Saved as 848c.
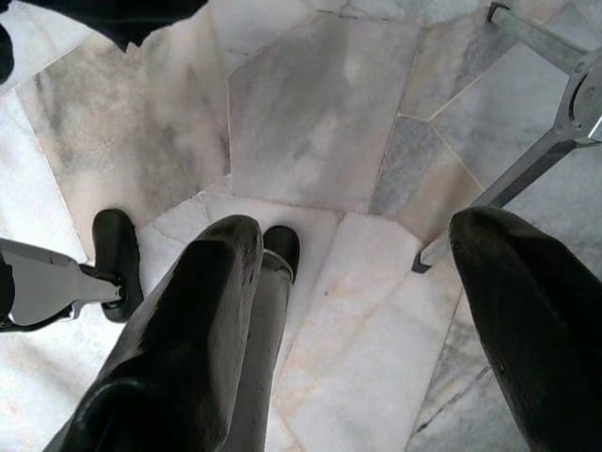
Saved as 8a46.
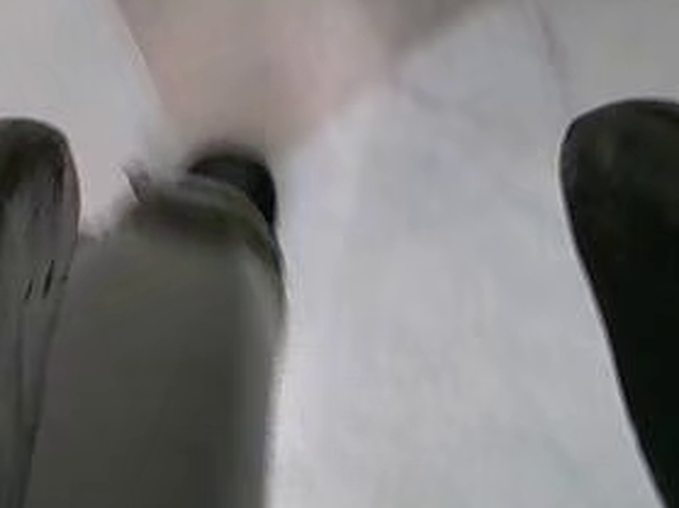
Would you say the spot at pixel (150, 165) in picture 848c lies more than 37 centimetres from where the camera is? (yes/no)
yes
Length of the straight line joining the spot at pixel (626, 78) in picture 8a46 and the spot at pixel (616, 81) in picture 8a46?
approx. 0.6 centimetres
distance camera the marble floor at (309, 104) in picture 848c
approx. 61.5 centimetres
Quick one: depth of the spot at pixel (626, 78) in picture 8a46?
approx. 59.8 centimetres
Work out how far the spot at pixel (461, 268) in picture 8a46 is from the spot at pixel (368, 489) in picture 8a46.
approx. 15.0 centimetres
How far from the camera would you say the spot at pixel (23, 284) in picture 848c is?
approx. 36.3 centimetres
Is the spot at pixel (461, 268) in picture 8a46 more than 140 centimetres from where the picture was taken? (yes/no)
no
